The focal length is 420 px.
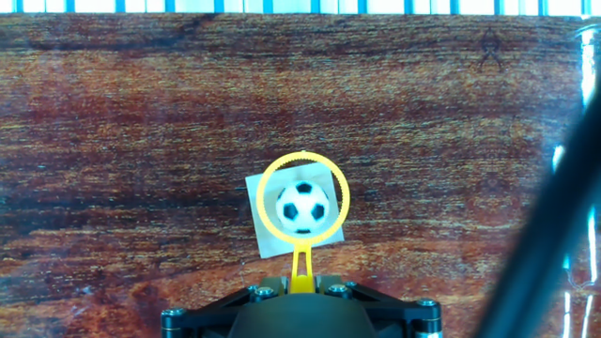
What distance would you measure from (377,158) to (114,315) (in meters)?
0.254

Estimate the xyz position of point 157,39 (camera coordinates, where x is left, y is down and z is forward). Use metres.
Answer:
(0.120, -0.110, 0.347)

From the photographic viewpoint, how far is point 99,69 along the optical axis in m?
0.344

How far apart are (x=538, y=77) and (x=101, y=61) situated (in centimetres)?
36.8

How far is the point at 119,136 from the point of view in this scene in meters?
0.346

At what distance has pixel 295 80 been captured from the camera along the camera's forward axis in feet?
1.166

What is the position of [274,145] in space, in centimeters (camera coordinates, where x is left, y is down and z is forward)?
(2.5, -2.5, 35.4)

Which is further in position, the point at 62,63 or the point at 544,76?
the point at 544,76

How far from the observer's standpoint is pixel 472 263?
0.367 m

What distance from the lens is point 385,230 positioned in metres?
0.362

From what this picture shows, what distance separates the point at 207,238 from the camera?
0.351 meters

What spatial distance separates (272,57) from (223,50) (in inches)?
1.63

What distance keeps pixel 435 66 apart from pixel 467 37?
38mm

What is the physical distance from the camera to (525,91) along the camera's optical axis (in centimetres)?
36.9

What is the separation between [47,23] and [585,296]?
1.675 ft

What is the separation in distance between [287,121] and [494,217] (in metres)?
0.196

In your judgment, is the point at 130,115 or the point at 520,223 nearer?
the point at 130,115

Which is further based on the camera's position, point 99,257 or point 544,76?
point 544,76

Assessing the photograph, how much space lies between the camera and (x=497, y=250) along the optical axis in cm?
36.8

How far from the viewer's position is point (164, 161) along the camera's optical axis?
13.73 inches

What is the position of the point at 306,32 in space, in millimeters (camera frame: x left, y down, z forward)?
(-2, -120, 356)
